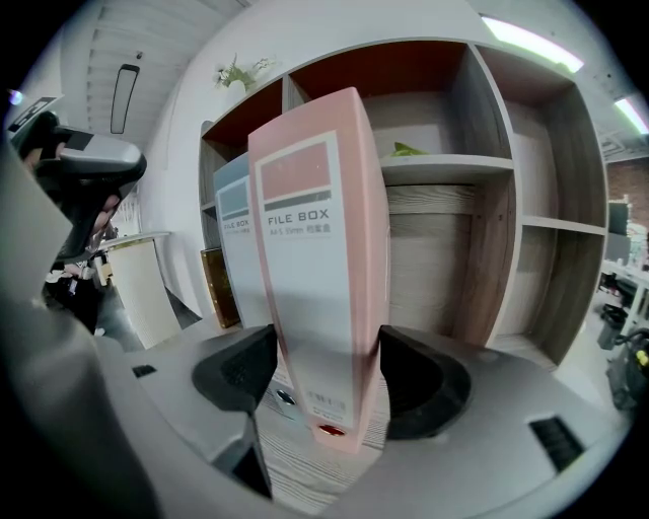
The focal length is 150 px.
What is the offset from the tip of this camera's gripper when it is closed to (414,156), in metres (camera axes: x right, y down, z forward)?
(0.103, -0.163, 0.035)

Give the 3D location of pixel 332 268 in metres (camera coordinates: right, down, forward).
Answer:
(0.002, 0.006, 0.065)

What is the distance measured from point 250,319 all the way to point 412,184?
0.31 m

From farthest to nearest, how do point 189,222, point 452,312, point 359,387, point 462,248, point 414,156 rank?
point 189,222 → point 452,312 → point 462,248 → point 414,156 → point 359,387

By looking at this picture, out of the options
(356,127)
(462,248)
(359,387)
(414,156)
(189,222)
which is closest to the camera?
(356,127)

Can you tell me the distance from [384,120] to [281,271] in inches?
13.99

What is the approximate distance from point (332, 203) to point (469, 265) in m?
0.33

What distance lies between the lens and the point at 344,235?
6.1cm

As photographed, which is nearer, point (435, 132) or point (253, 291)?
point (253, 291)

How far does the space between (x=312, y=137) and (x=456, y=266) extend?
1.109 feet

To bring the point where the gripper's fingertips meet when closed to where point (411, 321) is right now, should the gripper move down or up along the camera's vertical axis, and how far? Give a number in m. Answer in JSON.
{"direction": "down", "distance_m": 0.106}

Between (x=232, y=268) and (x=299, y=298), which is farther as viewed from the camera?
(x=232, y=268)

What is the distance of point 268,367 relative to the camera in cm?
7.3

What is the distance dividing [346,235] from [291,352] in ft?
0.27

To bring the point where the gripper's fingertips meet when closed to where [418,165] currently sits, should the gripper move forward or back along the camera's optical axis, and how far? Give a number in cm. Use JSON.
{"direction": "forward", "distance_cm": 3.9}

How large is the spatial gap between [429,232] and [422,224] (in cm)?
2.1

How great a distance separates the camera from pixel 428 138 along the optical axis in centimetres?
22.1

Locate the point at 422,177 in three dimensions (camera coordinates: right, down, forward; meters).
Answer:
(0.140, -0.114, 0.193)

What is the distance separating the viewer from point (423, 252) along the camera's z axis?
0.910 feet

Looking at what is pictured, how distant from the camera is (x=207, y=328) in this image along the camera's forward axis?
1.150 ft

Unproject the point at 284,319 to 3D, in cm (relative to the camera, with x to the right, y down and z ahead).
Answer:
(-2.6, 3.8, 8.4)

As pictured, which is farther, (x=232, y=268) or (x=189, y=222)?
(x=189, y=222)

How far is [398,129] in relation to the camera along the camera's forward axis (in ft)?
0.78

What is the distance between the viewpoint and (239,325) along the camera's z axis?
377mm

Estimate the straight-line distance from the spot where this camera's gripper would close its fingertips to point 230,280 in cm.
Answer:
7.9

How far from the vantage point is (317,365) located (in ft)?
0.27

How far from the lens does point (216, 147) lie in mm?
336
